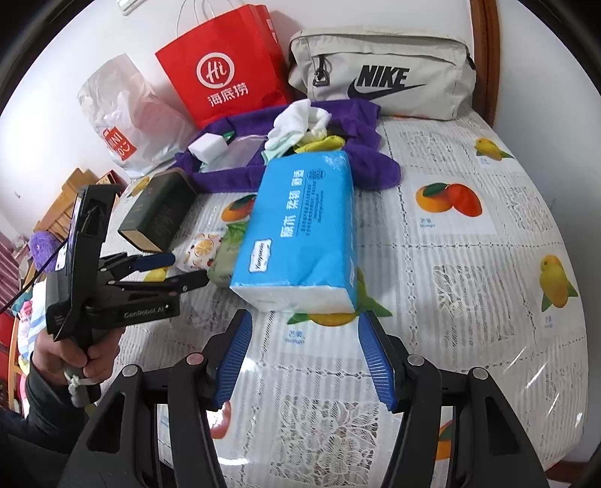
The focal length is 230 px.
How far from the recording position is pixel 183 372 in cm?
6.6

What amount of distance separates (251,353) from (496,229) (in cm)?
28.1

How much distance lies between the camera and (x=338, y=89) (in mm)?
332

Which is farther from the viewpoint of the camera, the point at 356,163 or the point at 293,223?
the point at 356,163

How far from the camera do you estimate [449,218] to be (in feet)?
0.690

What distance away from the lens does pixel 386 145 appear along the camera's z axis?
29.6cm

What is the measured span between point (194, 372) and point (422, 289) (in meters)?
0.182

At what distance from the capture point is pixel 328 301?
0.167m

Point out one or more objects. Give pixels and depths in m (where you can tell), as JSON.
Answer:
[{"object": "white plastic bag", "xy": [124, 116]}, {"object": "grey Nike pouch", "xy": [383, 71], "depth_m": 0.281}, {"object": "dark green tin", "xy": [158, 210], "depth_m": 0.268}, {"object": "blue tissue pack", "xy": [304, 233], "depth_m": 0.169}, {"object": "purple towel", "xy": [361, 165], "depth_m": 0.243}]

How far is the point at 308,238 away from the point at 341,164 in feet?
0.297

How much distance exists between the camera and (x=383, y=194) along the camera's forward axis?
248mm

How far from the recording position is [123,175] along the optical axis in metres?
0.679

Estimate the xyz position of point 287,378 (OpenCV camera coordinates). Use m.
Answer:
(-0.015, 0.100, 0.170)

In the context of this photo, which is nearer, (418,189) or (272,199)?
(272,199)

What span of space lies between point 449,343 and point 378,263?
0.319 ft

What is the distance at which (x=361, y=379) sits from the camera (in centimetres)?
15.6

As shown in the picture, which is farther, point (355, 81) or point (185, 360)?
point (355, 81)

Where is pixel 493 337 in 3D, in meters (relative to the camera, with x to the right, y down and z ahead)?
(0.160, 0.070, 0.138)
